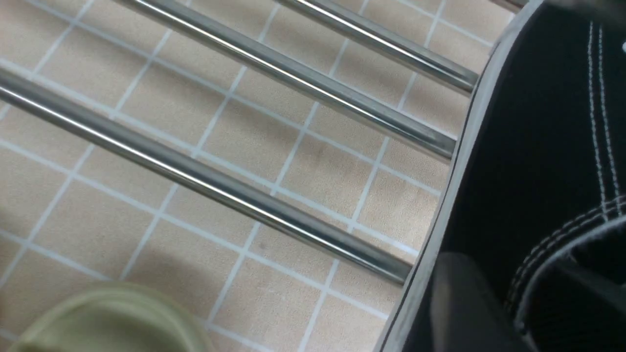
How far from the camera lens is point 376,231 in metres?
0.258

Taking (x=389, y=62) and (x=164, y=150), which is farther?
(x=389, y=62)

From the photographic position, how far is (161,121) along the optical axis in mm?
255

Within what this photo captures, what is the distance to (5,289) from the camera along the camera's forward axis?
218 mm

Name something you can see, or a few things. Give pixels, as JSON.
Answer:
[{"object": "sneaker", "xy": [528, 147]}]

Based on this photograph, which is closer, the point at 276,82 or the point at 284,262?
the point at 284,262

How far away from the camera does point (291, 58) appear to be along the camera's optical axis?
11.06 inches

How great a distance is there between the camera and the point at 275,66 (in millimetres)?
278

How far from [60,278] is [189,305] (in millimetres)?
65

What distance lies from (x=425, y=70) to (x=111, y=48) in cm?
19.4

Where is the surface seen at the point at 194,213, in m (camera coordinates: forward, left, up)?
(0.243, 0.070, -0.016)

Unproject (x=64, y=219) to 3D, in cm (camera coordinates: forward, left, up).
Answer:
(23.2, 13.4, -1.9)

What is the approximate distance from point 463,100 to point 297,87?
111 mm

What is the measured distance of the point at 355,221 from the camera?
258mm

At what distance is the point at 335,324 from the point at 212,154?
4.61 inches

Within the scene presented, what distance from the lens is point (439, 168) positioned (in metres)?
0.277

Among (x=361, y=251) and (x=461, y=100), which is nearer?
(x=361, y=251)

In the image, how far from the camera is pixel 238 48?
0.908 ft
